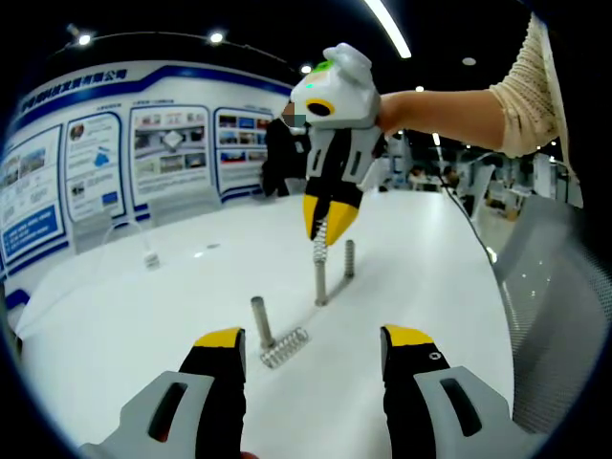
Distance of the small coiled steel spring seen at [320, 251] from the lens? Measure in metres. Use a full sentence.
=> Seen from the camera, the small coiled steel spring seen at [320, 251] lies at a depth of 0.218 m.
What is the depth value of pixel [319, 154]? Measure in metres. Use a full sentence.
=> The distance from the camera to pixel [319, 154] is 0.216 m.
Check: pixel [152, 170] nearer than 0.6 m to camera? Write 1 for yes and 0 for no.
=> 0
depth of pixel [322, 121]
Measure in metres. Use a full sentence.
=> Looking through the camera, pixel [322, 121] is about 0.191 m away.
